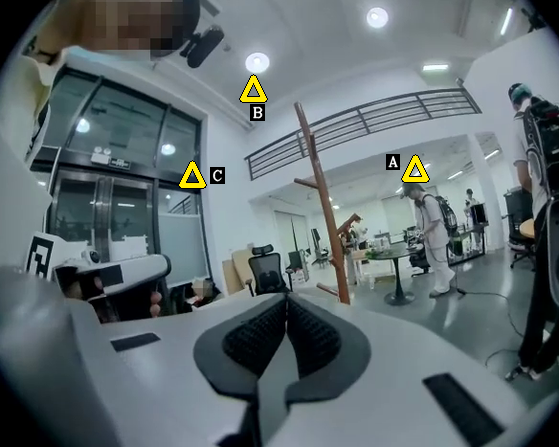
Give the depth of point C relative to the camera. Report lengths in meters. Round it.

3.1m

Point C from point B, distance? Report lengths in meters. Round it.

2.9m

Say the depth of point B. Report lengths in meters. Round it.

3.2m

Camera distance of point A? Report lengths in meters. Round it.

3.5m

